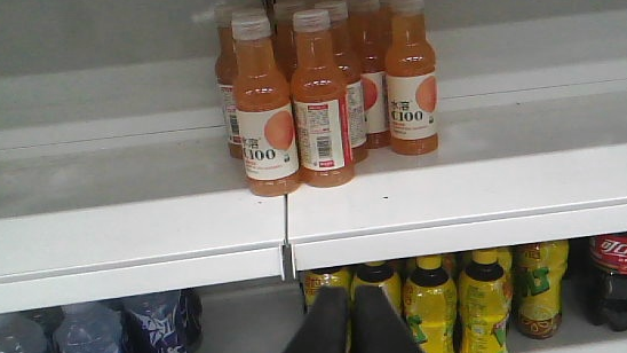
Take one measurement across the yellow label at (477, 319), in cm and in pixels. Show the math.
True size ≈ 5.4 cm
Edge pixels: (461, 319), (506, 319)
Apparent size = 506 − 461 = 45 px
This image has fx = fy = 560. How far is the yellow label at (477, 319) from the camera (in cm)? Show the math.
Distance = focal length × true size / apparent size = 560 × 5.4 / 45 = 67.2 cm
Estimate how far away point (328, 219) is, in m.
0.599
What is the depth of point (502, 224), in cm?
57.1
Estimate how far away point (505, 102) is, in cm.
88.2
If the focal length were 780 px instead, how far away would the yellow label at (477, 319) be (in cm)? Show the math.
Distance = focal length × true size / apparent size = 780 × 5.4 / 45 = 93.6 cm
